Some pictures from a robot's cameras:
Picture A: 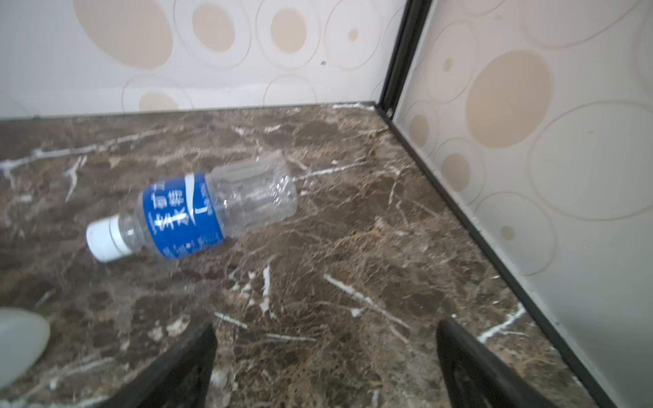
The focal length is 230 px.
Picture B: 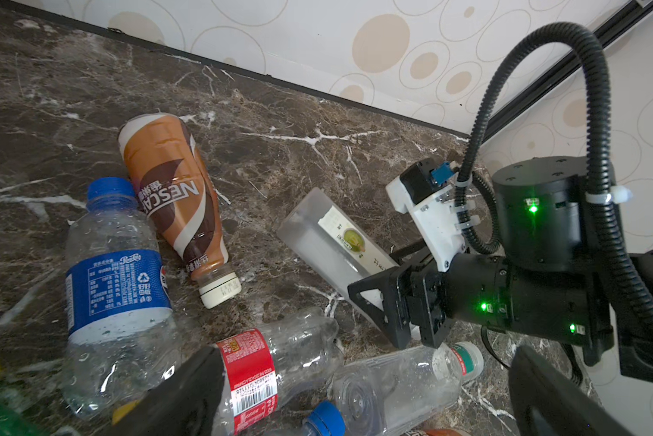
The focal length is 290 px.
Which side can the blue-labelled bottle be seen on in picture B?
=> left
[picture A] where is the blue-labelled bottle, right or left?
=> left
